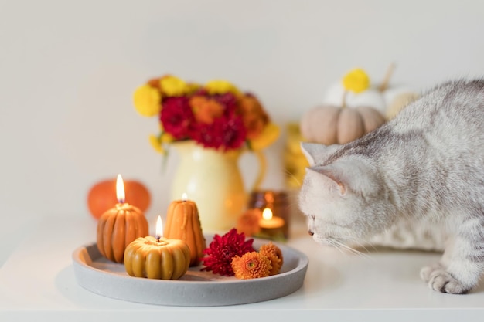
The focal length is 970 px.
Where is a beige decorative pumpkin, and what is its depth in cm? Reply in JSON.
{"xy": [339, 123], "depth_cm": 137.3}
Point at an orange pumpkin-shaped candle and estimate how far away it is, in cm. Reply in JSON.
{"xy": [120, 227], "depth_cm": 119.8}
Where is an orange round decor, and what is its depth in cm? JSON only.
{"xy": [108, 196], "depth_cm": 146.2}
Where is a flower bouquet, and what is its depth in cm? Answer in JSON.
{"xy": [208, 141], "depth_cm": 138.0}
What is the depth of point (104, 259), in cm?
123.1
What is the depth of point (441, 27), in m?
1.531
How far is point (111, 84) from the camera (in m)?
1.531
